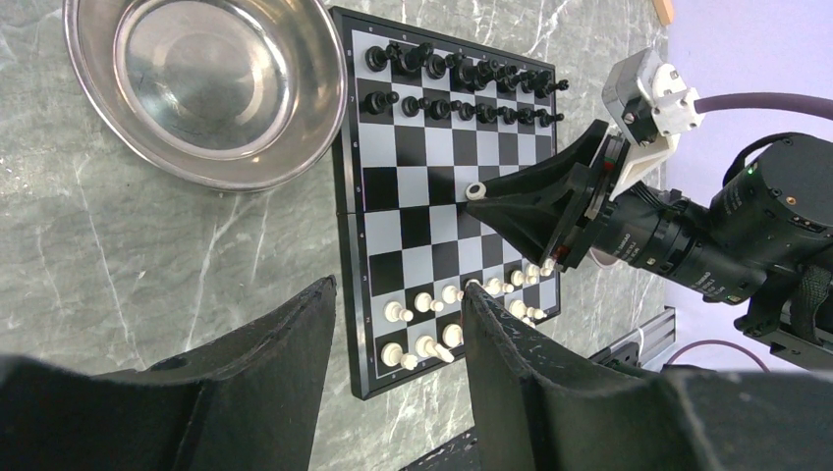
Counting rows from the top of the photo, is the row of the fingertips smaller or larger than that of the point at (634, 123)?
larger
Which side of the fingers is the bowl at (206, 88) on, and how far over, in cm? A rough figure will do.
left 12
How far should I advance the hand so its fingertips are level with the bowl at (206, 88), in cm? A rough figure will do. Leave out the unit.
14
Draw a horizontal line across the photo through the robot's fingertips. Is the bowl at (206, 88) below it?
no
